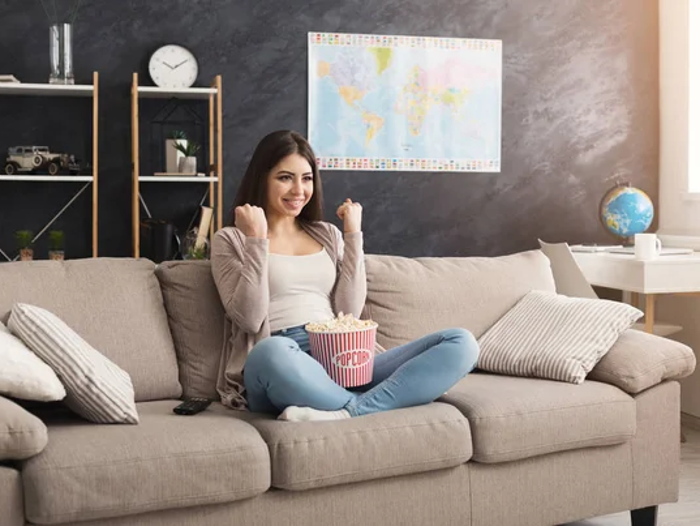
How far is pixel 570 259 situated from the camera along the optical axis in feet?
13.3

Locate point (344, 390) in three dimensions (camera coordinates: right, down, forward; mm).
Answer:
(-14, 341, 2651)

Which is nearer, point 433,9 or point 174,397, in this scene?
point 174,397

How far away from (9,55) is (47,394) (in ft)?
8.15

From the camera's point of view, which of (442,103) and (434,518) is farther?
(442,103)

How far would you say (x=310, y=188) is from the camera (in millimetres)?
3113

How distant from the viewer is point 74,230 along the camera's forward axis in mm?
4479

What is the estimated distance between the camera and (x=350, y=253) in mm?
3098

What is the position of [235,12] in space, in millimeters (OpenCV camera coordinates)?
(-523, -1142, 4537)

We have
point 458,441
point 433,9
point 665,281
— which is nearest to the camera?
point 458,441

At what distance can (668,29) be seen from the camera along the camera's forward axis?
491 centimetres

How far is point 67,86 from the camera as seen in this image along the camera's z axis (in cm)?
416

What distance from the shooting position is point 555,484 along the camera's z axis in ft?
9.18

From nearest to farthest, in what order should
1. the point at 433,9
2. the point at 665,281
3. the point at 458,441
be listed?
the point at 458,441 < the point at 665,281 < the point at 433,9

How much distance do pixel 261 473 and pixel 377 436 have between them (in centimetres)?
32

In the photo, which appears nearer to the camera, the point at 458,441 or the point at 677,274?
the point at 458,441

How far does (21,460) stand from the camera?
2237mm

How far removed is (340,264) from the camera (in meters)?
3.15

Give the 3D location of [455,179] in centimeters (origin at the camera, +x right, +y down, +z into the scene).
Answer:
(52, -41, 485)

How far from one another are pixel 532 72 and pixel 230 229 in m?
2.44

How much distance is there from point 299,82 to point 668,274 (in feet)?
6.16

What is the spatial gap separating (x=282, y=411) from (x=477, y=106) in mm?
2627

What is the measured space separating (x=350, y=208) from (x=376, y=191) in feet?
5.28
